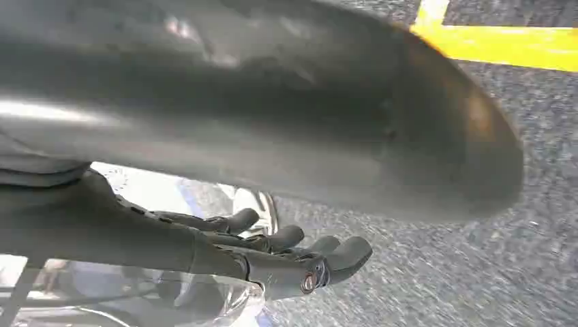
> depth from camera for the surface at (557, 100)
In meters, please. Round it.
Its depth is about 0.34m.
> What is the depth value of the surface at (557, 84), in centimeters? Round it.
I'd estimate 35cm.
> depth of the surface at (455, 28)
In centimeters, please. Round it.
Maybe 43cm.
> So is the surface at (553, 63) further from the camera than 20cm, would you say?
yes
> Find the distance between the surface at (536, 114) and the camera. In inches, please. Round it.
14in, roughly.
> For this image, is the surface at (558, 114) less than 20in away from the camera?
yes
